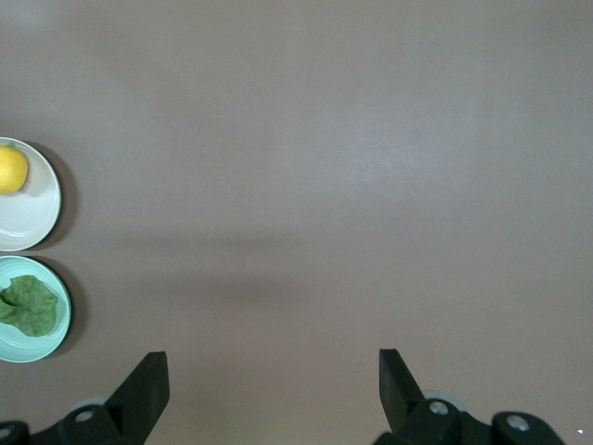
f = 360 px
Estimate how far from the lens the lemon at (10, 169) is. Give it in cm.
Maybe 58.9 cm.
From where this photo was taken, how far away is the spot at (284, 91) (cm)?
The spot at (284, 91) sits about 59.6 cm away.
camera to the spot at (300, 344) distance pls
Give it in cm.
63.6 cm.
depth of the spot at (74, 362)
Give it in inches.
About 26.2 in from the camera.
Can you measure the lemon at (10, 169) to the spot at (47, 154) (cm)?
Close to 6.2 cm.
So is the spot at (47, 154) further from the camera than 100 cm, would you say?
No.
